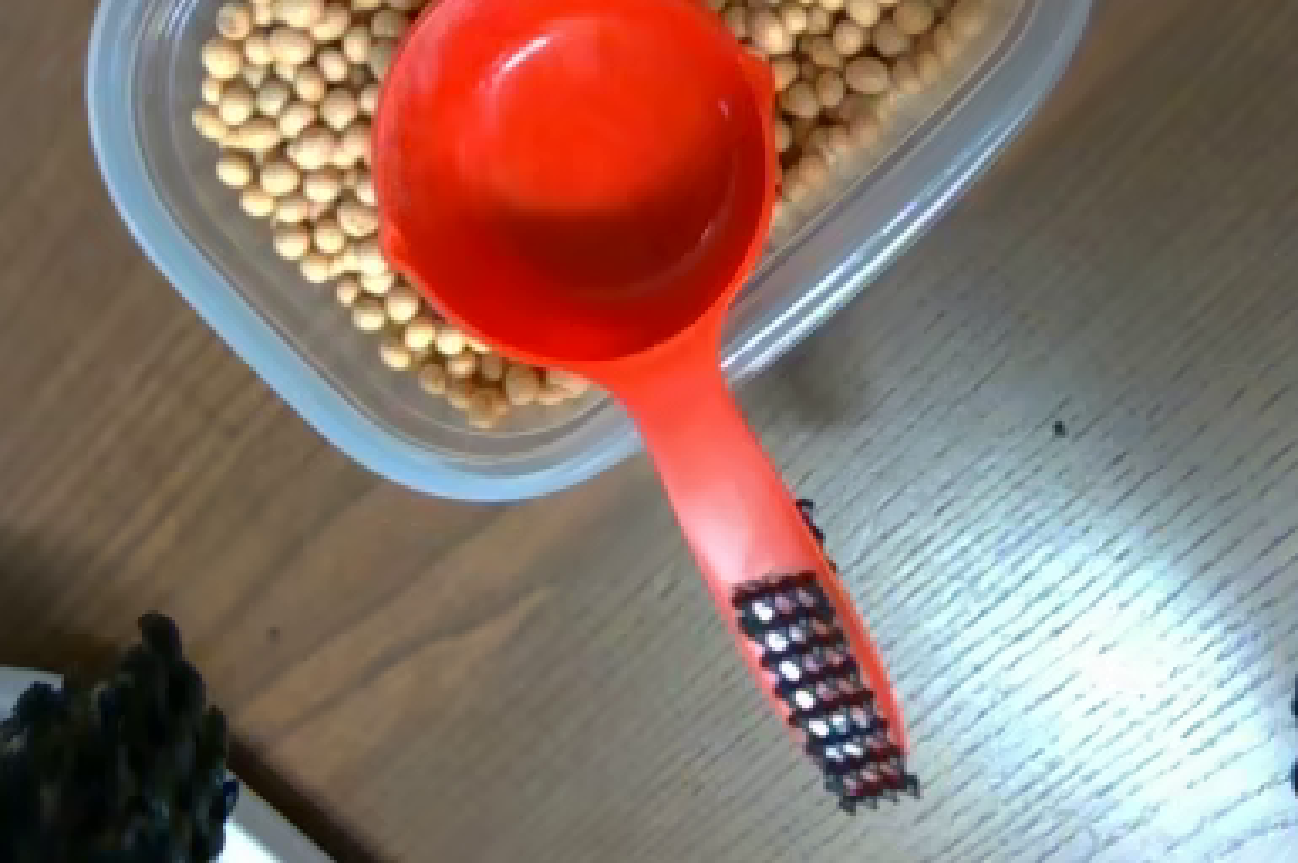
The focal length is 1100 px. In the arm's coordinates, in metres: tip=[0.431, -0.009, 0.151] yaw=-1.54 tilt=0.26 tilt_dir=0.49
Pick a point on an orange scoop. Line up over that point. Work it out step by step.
Orange scoop: at (574, 116)
Going straight down, the gripper lands at: (811, 336)
Offset right in the image ≈ -0.039 m
Offset up in the image ≈ 0.049 m
Image right, in the arm's axes = (cos(yaw), sin(yaw)) = (cos(-1.54), sin(-1.54)) = (0.031, -1.000)
Image up, in the arm's axes = (-sin(yaw), cos(yaw)) = (1.000, 0.031)
Move = offset right × image right + offset up × image up = -0.039 × (0.031, -1.000) + 0.049 × (1.000, 0.031) = (0.048, 0.041) m
Goal = tip + move = (0.431, -0.009) + (0.048, 0.041) = (0.479, 0.032) m
Length of the move = √(0.048² + 0.041²) = 0.063 m
Already lined up (within 0.02 m)? 0.063 ≥ 0.02, so no
